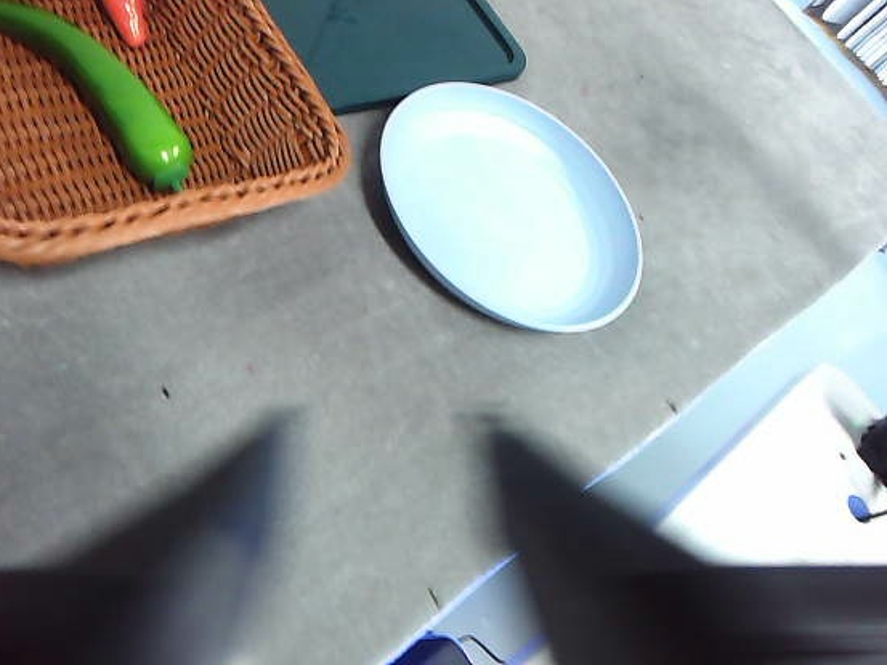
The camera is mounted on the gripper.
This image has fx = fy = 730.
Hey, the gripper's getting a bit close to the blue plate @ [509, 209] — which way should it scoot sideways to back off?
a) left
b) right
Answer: a
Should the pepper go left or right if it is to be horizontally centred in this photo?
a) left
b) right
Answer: b
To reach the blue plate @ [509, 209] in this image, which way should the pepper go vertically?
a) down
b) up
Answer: a
